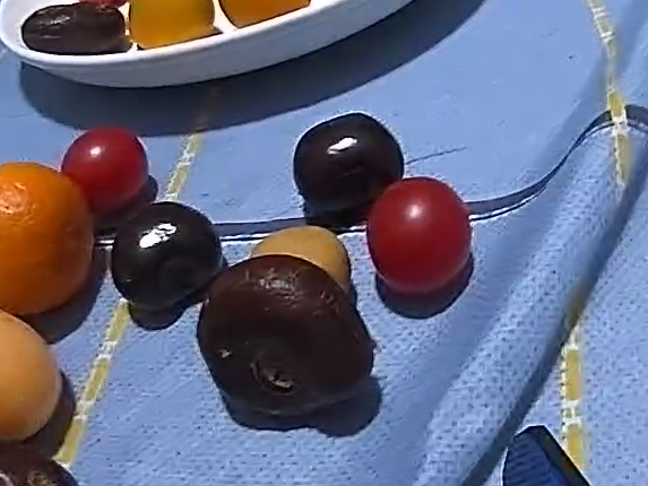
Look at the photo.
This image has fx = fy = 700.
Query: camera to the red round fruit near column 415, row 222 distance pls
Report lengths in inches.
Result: 6.7 inches
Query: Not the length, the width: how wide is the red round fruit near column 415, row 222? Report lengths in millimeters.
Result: 27 millimeters
